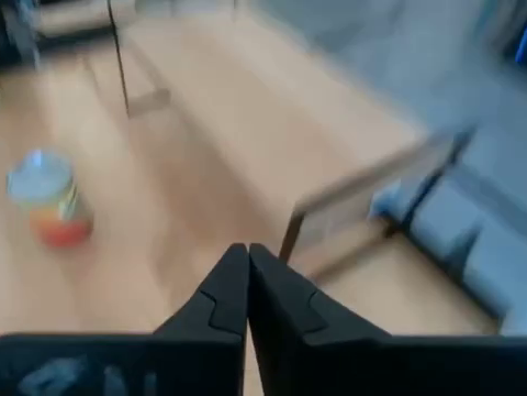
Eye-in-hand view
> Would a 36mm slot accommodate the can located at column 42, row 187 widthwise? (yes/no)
no
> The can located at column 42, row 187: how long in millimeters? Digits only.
115
